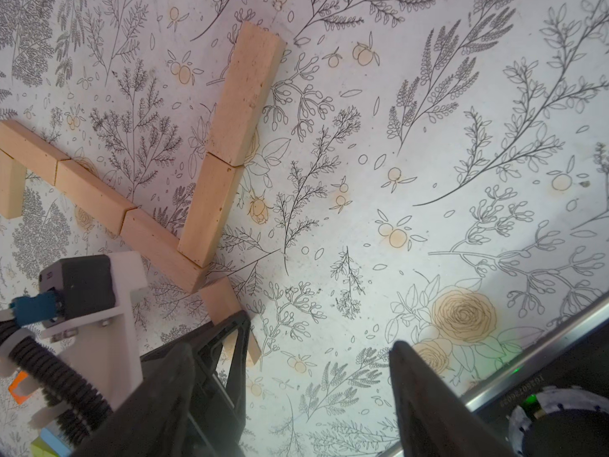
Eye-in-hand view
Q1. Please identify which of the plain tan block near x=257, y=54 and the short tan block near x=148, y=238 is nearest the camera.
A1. The plain tan block

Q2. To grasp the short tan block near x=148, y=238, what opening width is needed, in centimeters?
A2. 3.1 cm

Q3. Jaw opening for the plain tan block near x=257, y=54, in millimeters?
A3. 32 mm

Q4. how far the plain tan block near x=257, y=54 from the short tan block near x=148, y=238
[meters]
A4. 0.178 m

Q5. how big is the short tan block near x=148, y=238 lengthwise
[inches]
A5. 3.7 in

